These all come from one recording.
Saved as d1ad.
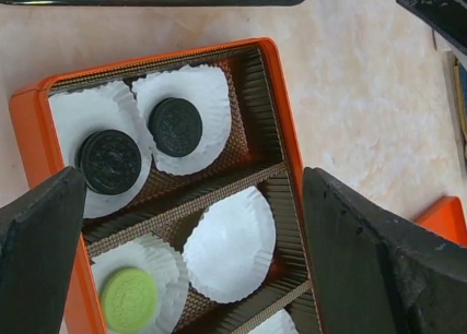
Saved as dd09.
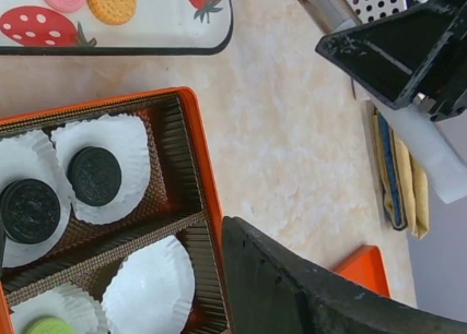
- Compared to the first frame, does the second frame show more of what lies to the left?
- no
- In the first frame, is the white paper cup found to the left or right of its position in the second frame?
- right
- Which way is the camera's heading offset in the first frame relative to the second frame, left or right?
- left
